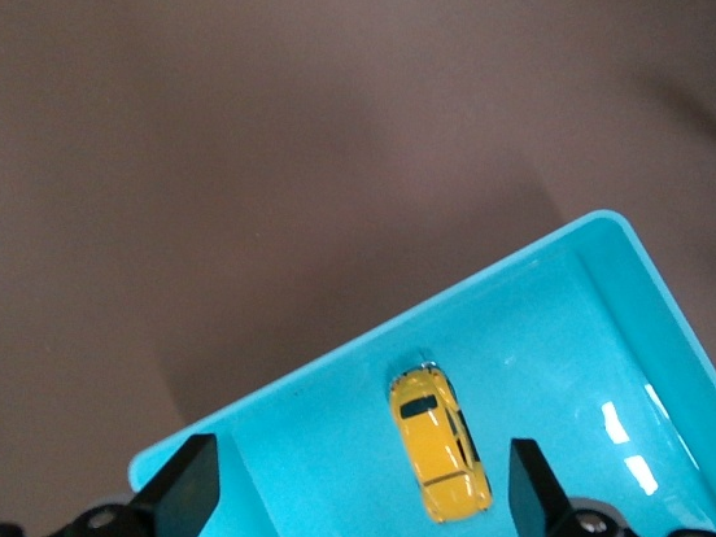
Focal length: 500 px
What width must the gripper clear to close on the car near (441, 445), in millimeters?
approximately 44 mm
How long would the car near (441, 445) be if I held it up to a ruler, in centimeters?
approximately 10.4 cm
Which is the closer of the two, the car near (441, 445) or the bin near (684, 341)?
the bin
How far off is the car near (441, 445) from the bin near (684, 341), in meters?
approximately 0.163 m
